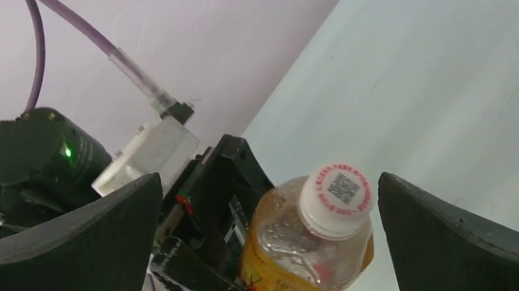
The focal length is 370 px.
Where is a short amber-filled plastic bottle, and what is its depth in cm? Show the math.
Pixel: (309, 246)
Edges: (267, 193), (354, 280)
Apparent size = √((354 - 267)² + (280 - 193)²) = 123 px
True size ≈ 6.0 cm
Depth = focal length × true size / apparent size = 370 × 6.0 / 123 = 18.0 cm
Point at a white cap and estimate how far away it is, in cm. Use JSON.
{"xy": [329, 213], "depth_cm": 16.1}
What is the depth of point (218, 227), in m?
0.248
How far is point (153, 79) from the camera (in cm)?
76.1
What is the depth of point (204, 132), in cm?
85.9
